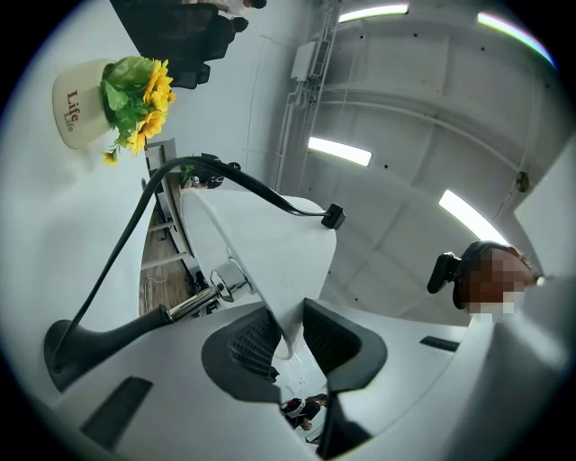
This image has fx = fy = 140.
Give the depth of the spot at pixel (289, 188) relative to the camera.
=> 377.7 centimetres
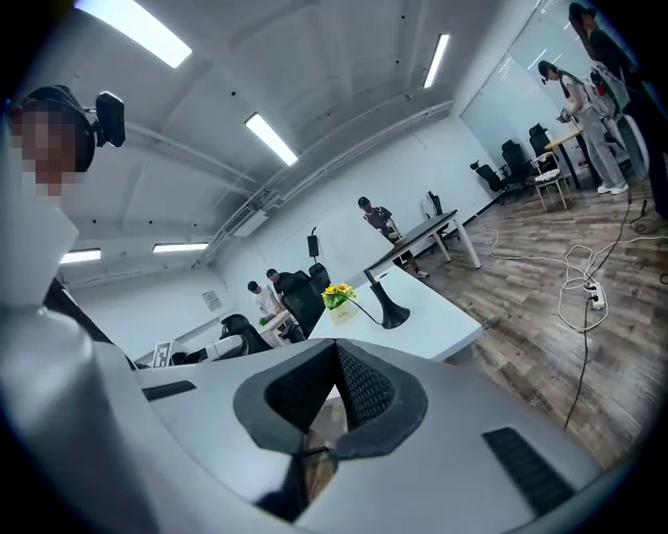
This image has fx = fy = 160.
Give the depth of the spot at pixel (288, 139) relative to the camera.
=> 278.0 centimetres
